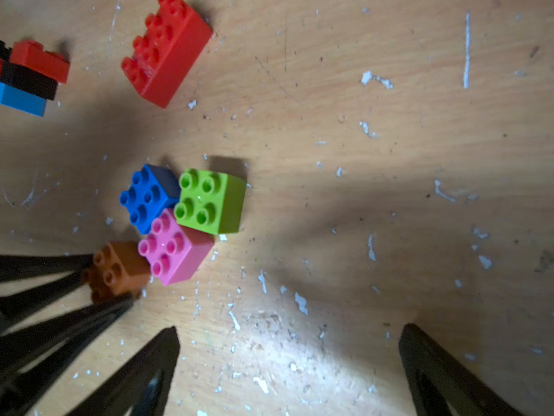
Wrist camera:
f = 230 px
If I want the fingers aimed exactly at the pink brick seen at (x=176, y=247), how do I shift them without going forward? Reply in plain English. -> 6 centimetres left and 1 centimetre up.
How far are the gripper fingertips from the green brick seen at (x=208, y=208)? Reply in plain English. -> Looks like 7 centimetres.
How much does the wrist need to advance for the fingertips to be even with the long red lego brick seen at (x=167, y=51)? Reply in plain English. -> Roughly 12 centimetres.
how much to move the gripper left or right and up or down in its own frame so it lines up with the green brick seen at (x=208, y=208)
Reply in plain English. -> Move 4 centimetres left and 3 centimetres up.
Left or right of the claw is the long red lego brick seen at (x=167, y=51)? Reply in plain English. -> Left, judging by the image.
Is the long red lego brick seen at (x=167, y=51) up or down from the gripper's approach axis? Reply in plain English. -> You'd move up.
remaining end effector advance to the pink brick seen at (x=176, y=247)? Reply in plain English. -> 4 centimetres along the approach axis.
